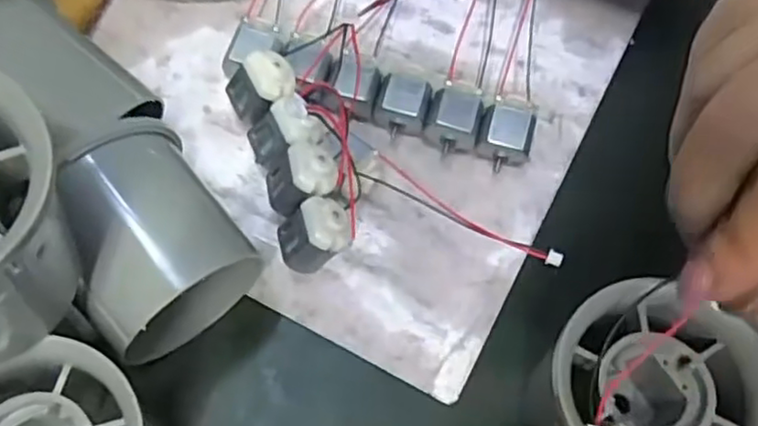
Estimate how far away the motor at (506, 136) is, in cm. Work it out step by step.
Opposite edges: (506, 99), (506, 164)
Actual size ≈ 2.4 cm
Apparent size = 164 - 99 = 65 px
Focal length ≈ 670 px
Distance from the camera = focal length * actual size / apparent size = 670 * 2.4 / 65 = 24.7 cm
